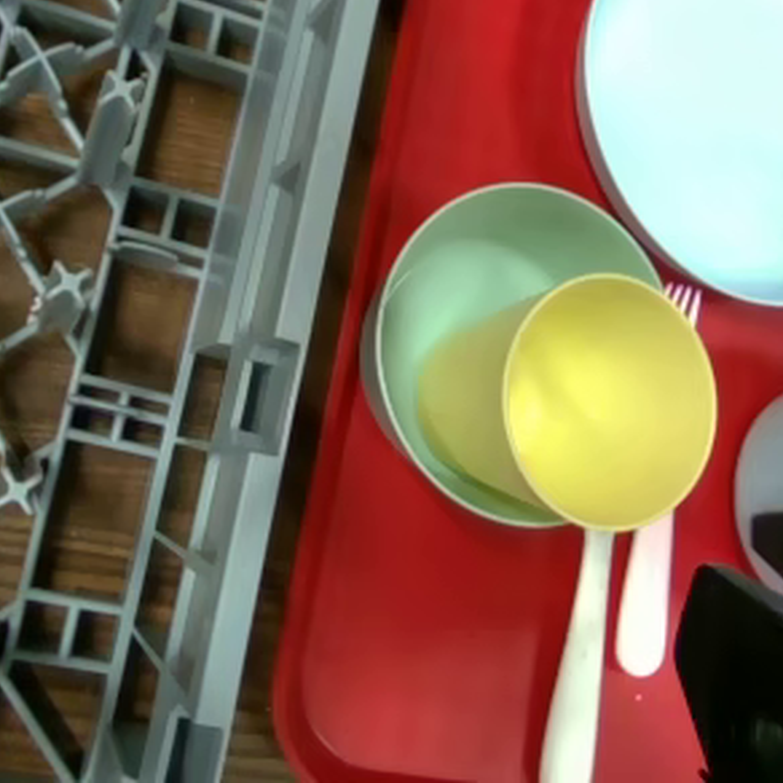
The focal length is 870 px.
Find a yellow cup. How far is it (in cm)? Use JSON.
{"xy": [569, 384], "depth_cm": 32.0}
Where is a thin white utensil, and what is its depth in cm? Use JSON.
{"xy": [642, 631], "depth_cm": 34.5}
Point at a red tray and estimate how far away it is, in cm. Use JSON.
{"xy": [433, 593], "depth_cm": 33.2}
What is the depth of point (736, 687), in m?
0.084
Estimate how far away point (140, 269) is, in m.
0.314
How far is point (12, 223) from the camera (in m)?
0.278
